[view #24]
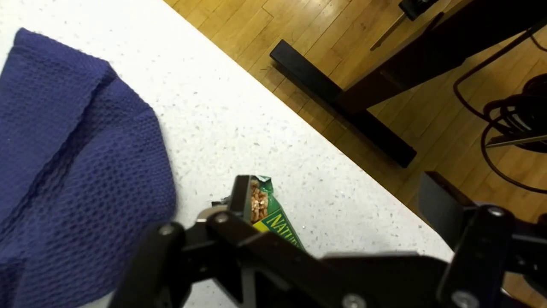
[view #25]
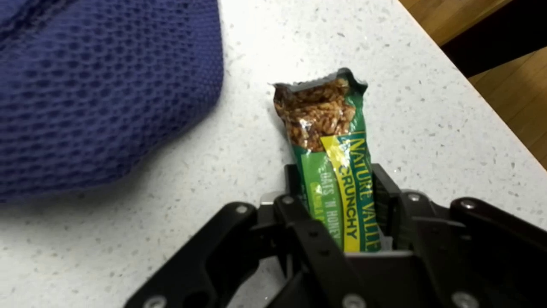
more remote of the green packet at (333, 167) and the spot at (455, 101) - The spot at (455, 101).
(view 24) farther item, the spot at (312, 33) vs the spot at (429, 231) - The spot at (312, 33).
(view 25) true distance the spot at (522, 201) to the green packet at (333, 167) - 12.0 cm.
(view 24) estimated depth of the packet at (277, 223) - 23.0 cm.
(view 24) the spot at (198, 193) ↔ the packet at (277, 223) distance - 6.9 cm.
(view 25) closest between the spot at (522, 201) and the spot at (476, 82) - The spot at (522, 201).
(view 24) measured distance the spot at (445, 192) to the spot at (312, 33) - 113.0 cm.
